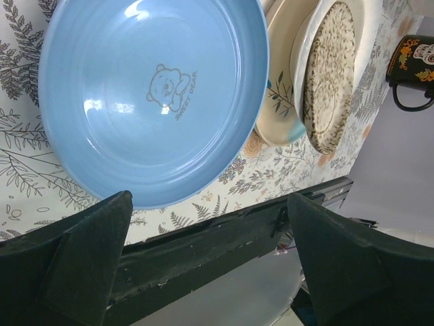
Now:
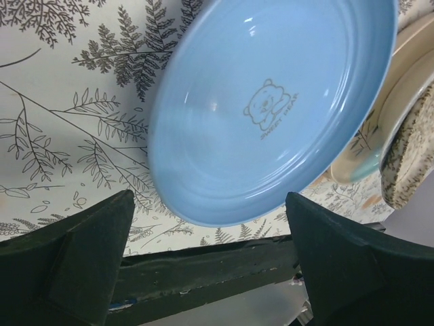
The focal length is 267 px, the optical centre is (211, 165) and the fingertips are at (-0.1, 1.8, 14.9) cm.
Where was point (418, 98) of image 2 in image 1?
[309, 51]
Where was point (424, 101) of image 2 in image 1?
[317, 53]
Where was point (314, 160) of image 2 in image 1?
[237, 129]
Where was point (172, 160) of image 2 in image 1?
[92, 157]
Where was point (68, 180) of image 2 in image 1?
out of view
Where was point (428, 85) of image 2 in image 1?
[313, 39]
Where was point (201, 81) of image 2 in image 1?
[90, 80]
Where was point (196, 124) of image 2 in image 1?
[102, 119]
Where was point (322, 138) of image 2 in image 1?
[238, 109]
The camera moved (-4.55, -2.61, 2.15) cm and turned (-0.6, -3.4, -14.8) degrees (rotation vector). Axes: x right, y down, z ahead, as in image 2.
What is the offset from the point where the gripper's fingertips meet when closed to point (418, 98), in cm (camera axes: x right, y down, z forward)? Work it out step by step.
Same point in image 1: (309, 51)
Lens distortion: small
Without the rotation = (309, 51) rotated by (0.6, 3.4, 14.8) degrees = (355, 76)
Parallax in x = 355 − 418 = -63 px
Pixels from centre = 355 − 211 = 144 px
Depth = (focal length × move right − pixels from centre × move ahead) ÷ parallax = (267 × (-4.55) − 144 × 2.15) ÷ (-63) = (-1214.85 − 309.6) ÷ (-63) = -1524.45 ÷ (-63) = 24.2 cm
Right of the camera ≈ 19.0 cm
Down from the camera ≈ -6.2 cm
Offset = (right, down, depth) − fingertips = (19.0, -6.2, 24.2) − (-0.1, 1.8, 14.9) = (19.1, -8.0, 9.3) cm
Between the fingers? no
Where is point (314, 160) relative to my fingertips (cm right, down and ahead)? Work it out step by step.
Same point in image 1: (237, 129)
Lens distortion: small
Without the rotation = (237, 129) rotated by (0.6, 3.4, 14.8) degrees = (262, 136)
Parallax in x = 262 − 314 = -52 px
Pixels from centre = 262 − 211 = 51 px
Depth = (focal length × move right − pixels from centre × move ahead) ÷ parallax = (267 × (-4.55) − 51 × 2.15) ÷ (-52) = (-1214.85 − 109.65) ÷ (-52) = -1324.5 ÷ (-52) = 25.5 cm
Right of the camera = (x − centre x) × depth ÷ focal length = (314 − 211) × 25.5 ÷ 267 = 9.8 cm
Down from the camera = (y − centre y) × depth ÷ focal length = (160 − 165) × 25.5 ÷ 267 = -0.5 cm
Offset = (right, down, depth) − fingertips = (9.8, -0.5, 25.5) − (-0.1, 1.8, 14.9) = (9.9, -2.3, 10.6) cm
Between the fingers? no
